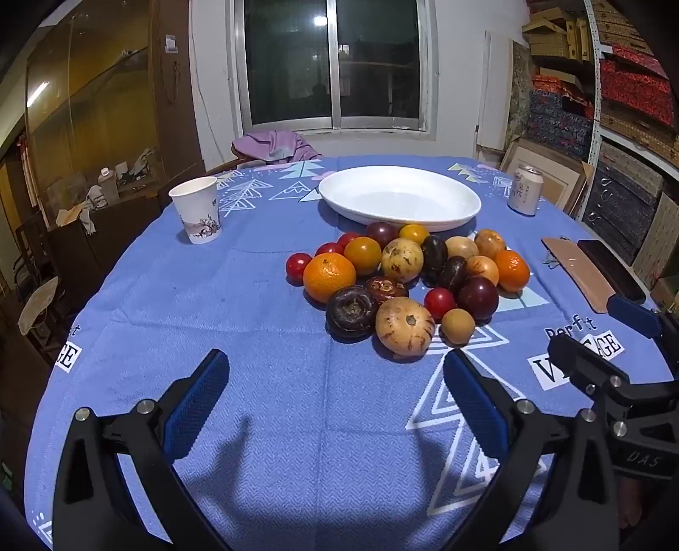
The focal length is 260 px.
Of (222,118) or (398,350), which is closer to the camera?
(398,350)

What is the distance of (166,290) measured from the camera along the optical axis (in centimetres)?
25.7

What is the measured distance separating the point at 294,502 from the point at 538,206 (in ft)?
2.022

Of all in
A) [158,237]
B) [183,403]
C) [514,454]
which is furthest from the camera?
[158,237]

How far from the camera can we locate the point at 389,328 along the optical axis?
0.585 feet

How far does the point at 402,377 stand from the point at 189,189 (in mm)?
372

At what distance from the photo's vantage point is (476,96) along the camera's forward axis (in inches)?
43.78

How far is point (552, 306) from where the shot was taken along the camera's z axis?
21.4 cm

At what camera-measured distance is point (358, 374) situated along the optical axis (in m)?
0.181

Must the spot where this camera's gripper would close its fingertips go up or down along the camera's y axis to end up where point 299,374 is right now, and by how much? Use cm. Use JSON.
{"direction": "down", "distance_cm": 3.5}

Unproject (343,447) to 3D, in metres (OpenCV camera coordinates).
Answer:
(0.005, 0.104, 0.137)

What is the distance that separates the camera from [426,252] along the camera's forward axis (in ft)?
0.793

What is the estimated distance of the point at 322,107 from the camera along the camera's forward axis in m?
1.304

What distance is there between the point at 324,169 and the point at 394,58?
48.88 inches

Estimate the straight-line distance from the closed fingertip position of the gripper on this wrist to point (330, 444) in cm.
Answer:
6.8

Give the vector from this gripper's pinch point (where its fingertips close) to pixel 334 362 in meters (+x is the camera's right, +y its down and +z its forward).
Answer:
(0.000, 0.028, 0.060)

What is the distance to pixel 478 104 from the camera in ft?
3.751

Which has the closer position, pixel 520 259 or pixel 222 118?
pixel 520 259

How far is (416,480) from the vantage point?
0.114 m

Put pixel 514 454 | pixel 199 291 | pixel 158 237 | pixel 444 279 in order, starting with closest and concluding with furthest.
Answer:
1. pixel 514 454
2. pixel 444 279
3. pixel 199 291
4. pixel 158 237

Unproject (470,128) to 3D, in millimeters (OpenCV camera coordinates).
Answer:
(837, -935, 1257)

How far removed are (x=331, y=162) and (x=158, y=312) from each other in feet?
1.731

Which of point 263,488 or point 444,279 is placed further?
point 444,279

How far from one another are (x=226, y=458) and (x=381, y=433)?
0.332 feet

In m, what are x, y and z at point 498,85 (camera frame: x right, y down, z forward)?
(0.990, -1.179, 1.014)

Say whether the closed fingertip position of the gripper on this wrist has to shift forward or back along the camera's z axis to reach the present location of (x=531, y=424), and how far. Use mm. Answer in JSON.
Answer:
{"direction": "back", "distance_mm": 79}

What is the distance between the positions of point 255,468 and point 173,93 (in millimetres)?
1434
